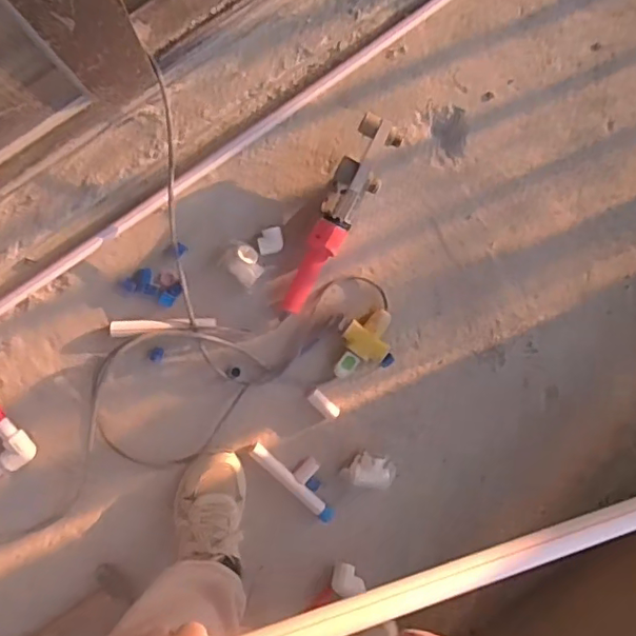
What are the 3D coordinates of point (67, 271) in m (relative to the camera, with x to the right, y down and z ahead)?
(-0.409, -0.077, 0.967)

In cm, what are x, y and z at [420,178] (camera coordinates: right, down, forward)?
(18.1, -24.6, 104.1)

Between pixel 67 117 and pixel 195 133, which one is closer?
pixel 67 117

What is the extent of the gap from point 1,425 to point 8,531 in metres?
0.184

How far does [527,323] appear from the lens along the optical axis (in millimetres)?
1080

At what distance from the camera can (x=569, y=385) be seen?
1.101 meters

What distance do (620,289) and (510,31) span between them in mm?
505

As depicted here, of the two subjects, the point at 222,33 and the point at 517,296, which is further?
the point at 517,296

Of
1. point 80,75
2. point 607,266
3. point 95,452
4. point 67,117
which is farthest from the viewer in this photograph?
point 607,266

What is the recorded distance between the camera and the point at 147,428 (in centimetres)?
100.2

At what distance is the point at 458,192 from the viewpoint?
105.4 cm

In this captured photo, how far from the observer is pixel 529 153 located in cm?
106.3

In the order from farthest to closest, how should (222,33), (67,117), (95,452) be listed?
(95,452)
(222,33)
(67,117)

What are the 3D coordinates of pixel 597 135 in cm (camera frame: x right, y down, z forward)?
(50.9, -33.3, 107.7)

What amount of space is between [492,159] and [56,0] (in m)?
0.764

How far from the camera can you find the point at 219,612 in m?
0.817

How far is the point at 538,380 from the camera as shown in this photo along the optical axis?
109.4 cm

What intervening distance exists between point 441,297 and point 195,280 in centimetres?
43.5

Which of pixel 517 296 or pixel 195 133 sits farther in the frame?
pixel 517 296

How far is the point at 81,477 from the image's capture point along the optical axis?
0.976 m

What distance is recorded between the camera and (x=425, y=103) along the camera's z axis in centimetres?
102.7

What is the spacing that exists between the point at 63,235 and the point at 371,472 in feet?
2.155

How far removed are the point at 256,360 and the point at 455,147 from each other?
0.512 m
